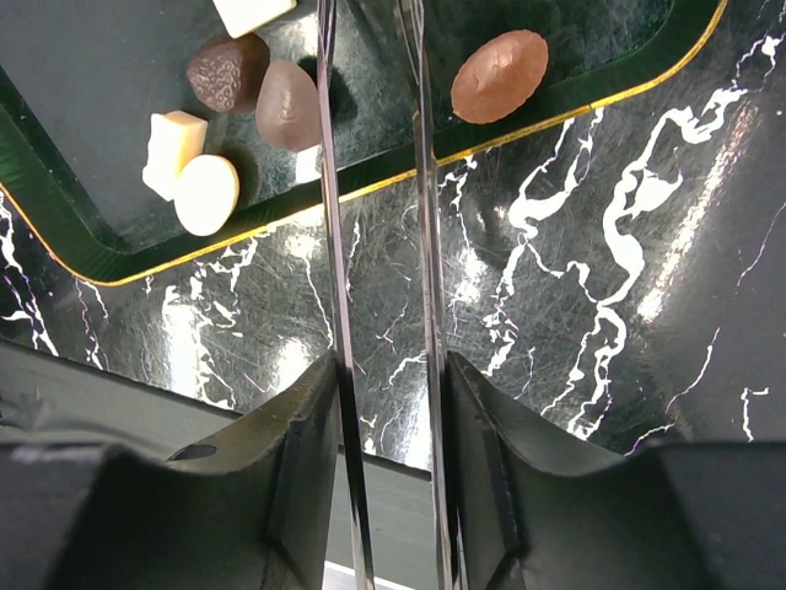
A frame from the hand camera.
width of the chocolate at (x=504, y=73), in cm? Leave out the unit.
2.4
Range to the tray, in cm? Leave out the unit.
21.8
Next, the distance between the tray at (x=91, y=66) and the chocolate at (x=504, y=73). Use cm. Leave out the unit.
18.6
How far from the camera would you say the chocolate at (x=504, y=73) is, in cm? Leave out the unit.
17.0
